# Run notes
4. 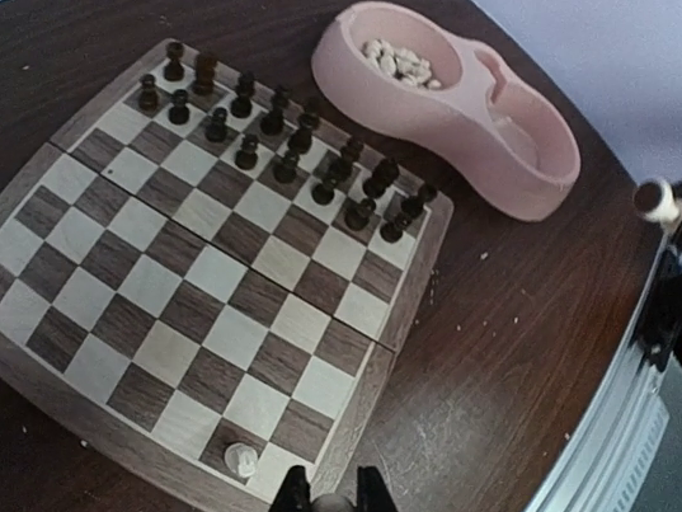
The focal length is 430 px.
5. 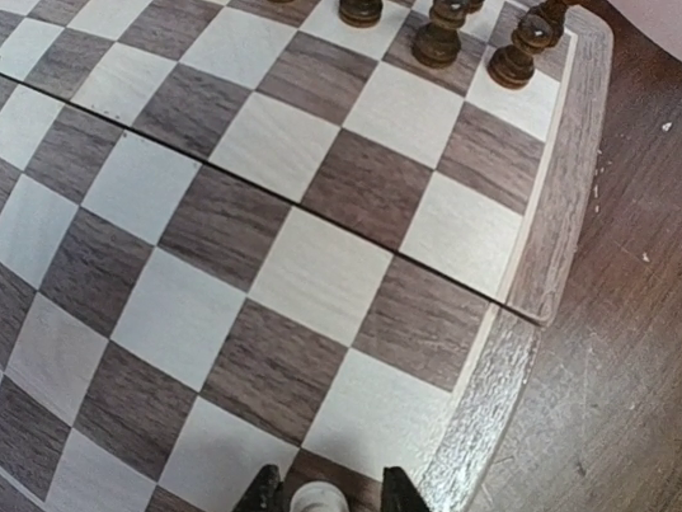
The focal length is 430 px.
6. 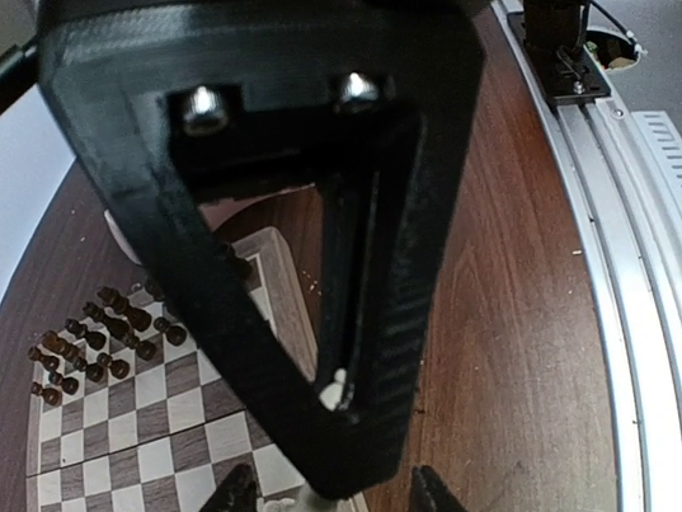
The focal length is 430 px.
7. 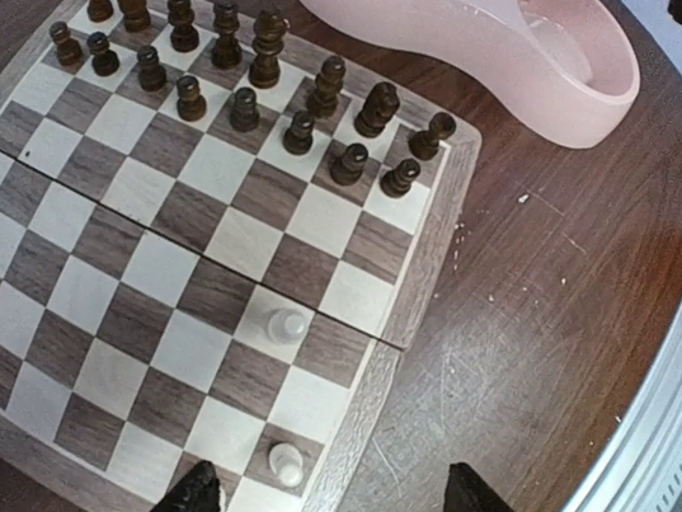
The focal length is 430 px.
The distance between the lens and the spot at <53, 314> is 6.9 in.
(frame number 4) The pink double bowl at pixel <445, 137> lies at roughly 15.0 in from the camera.
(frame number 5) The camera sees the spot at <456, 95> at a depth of 5.1 in.
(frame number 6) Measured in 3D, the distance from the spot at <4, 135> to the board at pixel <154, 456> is 23.9 in.
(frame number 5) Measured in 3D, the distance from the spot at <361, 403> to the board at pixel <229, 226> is 2.4 in.
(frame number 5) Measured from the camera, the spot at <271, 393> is 4.2 in away.
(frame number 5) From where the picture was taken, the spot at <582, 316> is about 5.6 in away.
